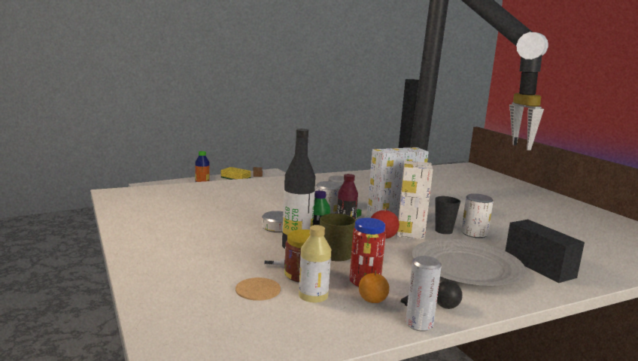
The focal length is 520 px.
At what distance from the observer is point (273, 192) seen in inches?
69.55

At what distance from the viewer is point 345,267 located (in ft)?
4.041

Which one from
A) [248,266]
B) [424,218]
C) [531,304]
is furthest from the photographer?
[424,218]

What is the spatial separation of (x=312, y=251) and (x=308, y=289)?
0.269ft

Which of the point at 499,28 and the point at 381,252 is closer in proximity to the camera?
the point at 381,252

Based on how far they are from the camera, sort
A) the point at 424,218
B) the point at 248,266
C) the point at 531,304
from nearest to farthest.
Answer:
the point at 531,304
the point at 248,266
the point at 424,218

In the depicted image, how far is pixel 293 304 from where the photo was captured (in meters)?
1.052

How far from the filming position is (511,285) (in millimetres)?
1190

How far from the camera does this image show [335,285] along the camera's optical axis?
3.744 feet

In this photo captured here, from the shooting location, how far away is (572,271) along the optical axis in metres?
1.230

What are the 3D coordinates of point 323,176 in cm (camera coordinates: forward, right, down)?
(199.6, 1.6, -1.6)

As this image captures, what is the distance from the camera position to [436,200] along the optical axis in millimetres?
1465

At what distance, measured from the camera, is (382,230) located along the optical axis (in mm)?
1107

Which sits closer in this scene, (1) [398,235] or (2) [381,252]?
(2) [381,252]

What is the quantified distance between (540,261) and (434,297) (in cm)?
43.0

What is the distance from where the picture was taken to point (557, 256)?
121.1 centimetres

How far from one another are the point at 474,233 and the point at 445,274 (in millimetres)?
300

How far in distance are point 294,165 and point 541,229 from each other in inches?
24.71

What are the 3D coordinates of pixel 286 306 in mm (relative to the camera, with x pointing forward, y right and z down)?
(1042, -65, 251)

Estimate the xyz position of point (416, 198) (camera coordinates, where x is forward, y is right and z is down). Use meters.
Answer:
(1.402, 0.261, 0.049)

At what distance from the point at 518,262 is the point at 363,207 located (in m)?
0.538

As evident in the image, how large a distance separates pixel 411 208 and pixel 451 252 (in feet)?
0.517
